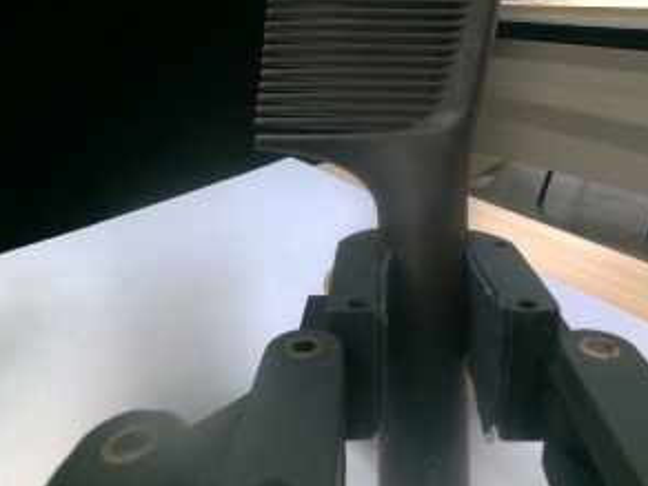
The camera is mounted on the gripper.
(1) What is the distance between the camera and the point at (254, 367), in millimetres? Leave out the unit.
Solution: 316
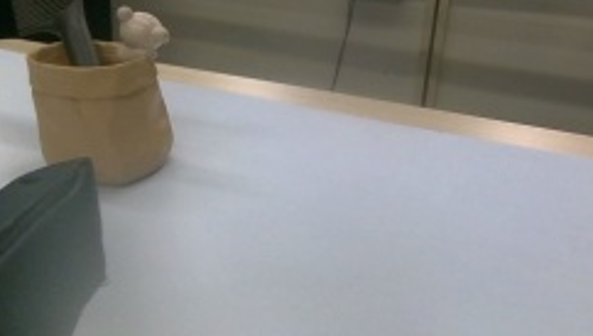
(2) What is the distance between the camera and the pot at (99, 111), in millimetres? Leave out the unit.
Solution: 319
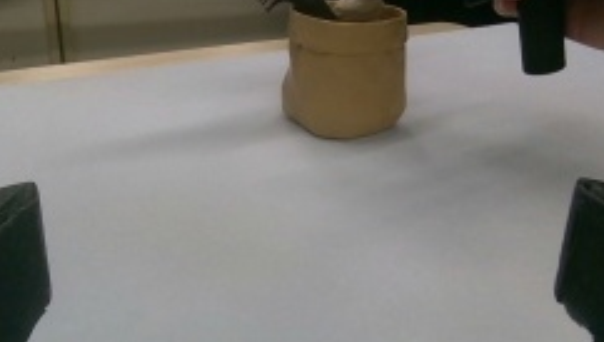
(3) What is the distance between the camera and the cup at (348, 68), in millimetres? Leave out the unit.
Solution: 339
